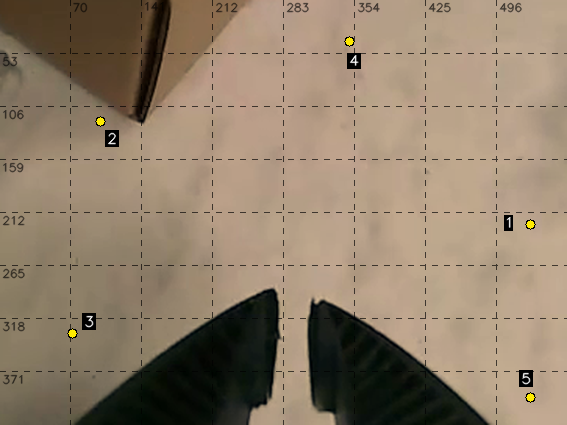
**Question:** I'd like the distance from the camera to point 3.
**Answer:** 6.1 in

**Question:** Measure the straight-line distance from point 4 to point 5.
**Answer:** 4.3 in

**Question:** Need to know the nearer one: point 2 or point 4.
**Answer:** point 2

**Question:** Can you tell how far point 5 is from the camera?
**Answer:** 7.1 in

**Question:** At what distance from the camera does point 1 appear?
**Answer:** 7.8 in

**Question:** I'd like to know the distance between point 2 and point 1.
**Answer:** 4.7 in

